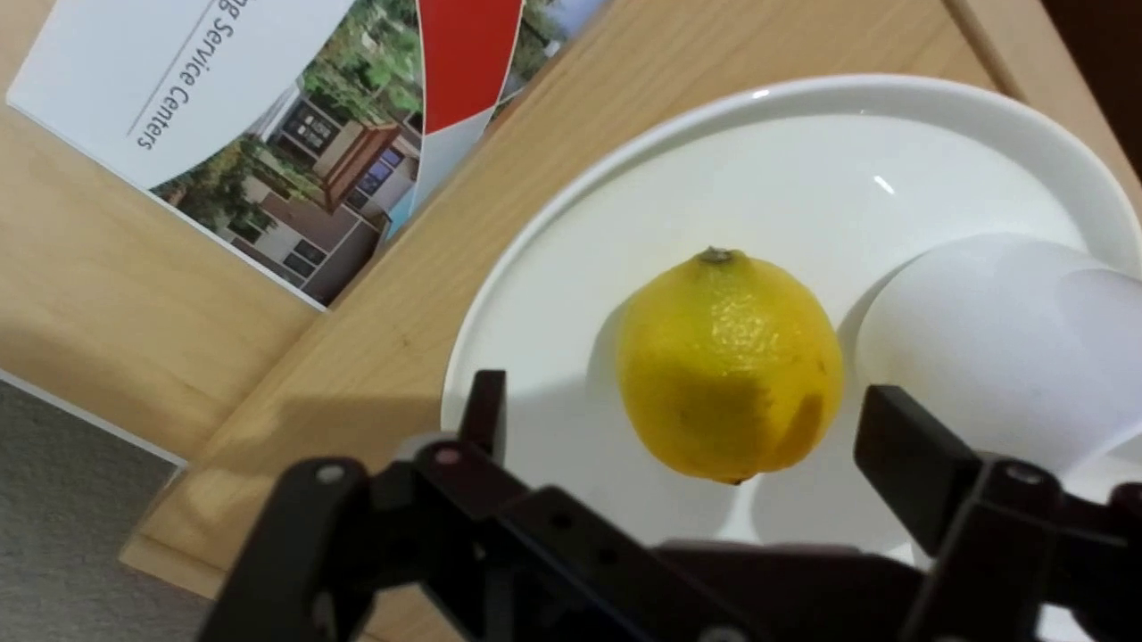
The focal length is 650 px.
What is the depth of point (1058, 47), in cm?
20.2
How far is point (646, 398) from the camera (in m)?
0.200
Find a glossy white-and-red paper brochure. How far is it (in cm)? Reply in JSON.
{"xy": [304, 152], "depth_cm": 23.8}
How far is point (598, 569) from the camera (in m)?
0.082
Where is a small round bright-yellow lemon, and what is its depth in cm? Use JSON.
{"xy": [732, 366], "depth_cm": 18.5}
